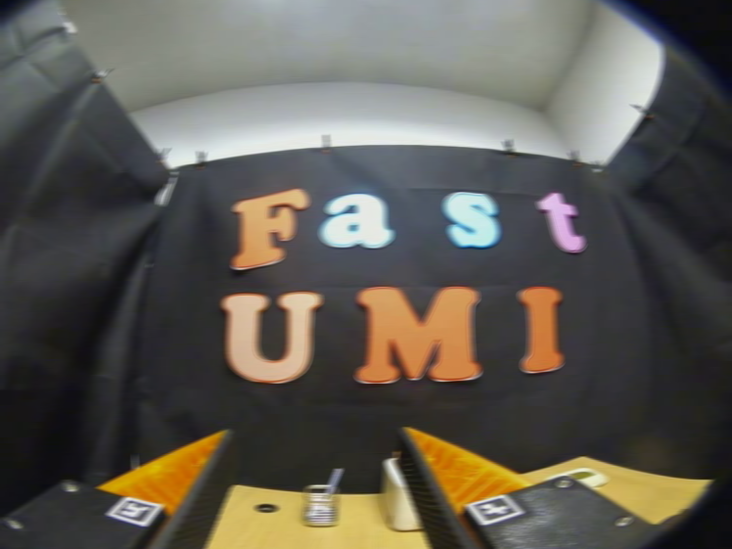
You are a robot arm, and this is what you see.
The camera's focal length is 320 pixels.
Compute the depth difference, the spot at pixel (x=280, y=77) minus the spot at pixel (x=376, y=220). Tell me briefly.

Depth difference is 81.9 centimetres.

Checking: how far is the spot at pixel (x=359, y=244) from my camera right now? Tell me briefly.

The camera is 96.7 centimetres from the spot at pixel (x=359, y=244).

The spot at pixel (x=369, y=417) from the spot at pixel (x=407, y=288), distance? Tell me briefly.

Somewhere around 41.9 centimetres.

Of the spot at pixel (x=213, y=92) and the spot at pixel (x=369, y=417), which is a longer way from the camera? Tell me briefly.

Farther: the spot at pixel (x=213, y=92)

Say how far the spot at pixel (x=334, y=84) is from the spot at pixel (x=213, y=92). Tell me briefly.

roughly 87.9 centimetres

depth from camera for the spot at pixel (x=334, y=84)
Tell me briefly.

It's roughly 194.5 centimetres from the lens.

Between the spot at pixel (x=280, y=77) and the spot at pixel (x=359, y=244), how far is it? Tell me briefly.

Somewhere around 183.1 centimetres.

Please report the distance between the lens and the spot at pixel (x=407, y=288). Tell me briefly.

I'd say 90.4 centimetres.

